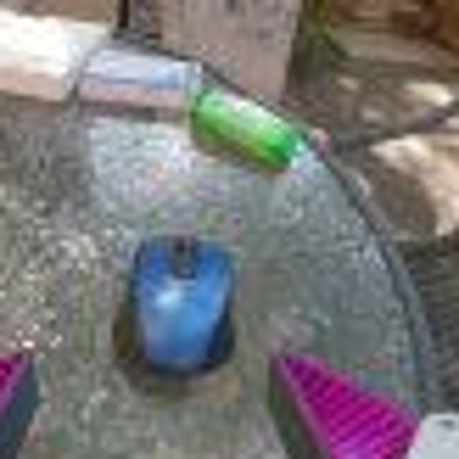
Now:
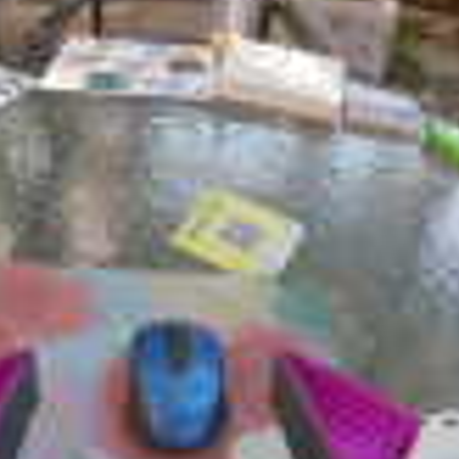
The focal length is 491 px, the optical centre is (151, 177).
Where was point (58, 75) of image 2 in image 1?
out of view
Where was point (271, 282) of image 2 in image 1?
out of view
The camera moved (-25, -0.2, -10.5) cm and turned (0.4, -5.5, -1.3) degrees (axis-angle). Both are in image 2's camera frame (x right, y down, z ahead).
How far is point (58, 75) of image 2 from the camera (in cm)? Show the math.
Match in image 1: out of view, so can't triangulate
Estimated depth ≈ 60.7 cm
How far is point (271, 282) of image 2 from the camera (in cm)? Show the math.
Match in image 1: out of view, so can't triangulate
Estimated depth ≈ 36.0 cm
